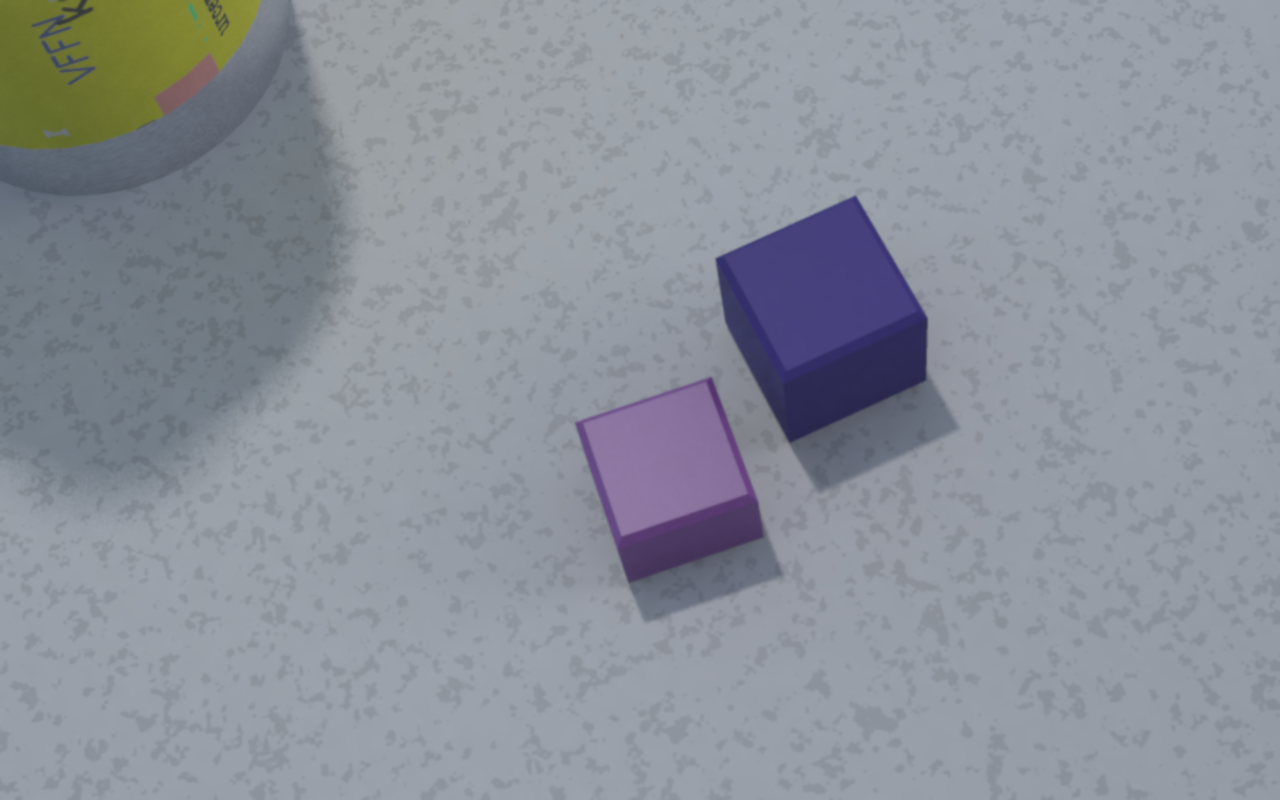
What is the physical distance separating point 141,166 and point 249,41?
27 millimetres

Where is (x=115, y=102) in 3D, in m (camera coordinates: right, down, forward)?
(-0.083, -0.047, 0.345)

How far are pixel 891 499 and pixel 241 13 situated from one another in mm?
132

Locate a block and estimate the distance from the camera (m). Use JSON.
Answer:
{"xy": [670, 479], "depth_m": 0.314}

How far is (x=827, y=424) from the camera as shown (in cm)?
33.2

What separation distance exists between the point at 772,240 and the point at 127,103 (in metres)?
0.107

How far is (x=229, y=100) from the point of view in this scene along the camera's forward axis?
1.188 feet

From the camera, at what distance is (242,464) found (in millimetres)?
341

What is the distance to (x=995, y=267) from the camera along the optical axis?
0.342m

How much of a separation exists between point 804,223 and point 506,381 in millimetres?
55

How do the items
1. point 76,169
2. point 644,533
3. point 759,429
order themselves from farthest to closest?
point 76,169 → point 759,429 → point 644,533

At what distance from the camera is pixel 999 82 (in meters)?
0.356

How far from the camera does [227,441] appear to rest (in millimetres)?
343

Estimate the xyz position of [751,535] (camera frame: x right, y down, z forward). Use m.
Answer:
(0.017, 0.020, 0.323)

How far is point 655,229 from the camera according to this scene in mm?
351

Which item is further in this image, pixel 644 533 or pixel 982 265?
pixel 982 265

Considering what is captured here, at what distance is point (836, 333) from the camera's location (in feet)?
1.030

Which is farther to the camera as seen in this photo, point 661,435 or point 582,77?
point 582,77
